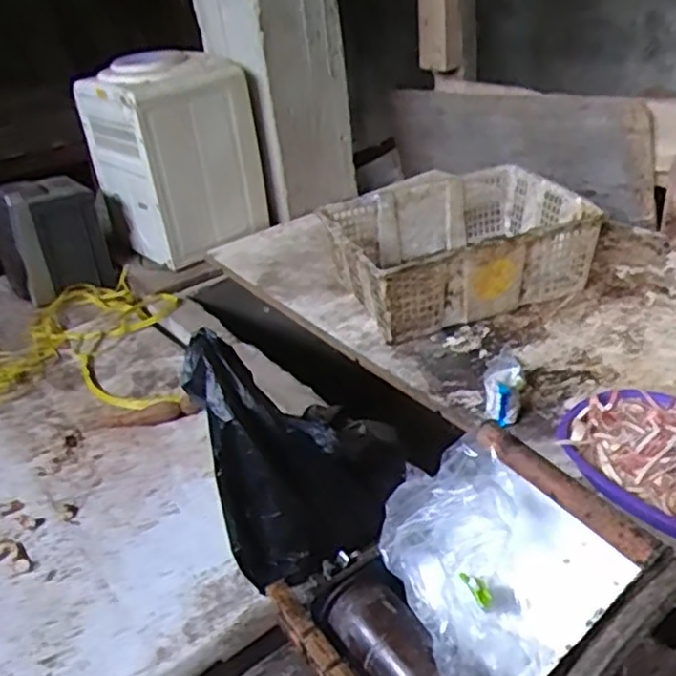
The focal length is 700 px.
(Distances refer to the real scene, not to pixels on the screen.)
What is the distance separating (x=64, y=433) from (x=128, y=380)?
0.599ft

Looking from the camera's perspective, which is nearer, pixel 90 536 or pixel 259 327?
pixel 90 536

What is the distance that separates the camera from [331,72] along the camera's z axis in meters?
1.712

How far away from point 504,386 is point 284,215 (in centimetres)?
98.0

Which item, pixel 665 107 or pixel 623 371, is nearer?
pixel 623 371

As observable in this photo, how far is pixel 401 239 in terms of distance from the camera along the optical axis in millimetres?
1520

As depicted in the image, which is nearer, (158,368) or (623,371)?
(623,371)

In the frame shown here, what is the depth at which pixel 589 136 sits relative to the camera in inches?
63.47

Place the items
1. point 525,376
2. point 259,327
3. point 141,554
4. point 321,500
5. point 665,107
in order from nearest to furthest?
1. point 321,500
2. point 141,554
3. point 525,376
4. point 665,107
5. point 259,327

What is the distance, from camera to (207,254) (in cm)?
158.3

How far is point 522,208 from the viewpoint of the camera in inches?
60.78

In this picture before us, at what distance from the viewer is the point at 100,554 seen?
96.0 centimetres

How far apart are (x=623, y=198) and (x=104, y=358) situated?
1.202 meters

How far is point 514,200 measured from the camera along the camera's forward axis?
1553mm

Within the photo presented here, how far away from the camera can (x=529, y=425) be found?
41.76 inches

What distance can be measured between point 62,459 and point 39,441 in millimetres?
79

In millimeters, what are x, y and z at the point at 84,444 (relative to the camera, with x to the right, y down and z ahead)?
(-422, 177, 1163)

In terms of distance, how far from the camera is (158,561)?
0.937 meters

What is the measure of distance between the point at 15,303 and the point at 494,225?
44.17 inches

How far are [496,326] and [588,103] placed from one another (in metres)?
0.643

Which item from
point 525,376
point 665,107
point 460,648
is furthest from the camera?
point 665,107

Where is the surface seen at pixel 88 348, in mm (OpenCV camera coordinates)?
(-522, 23, 1458)

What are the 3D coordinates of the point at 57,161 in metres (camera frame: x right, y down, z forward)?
(-1.006, -0.632, 2.506)
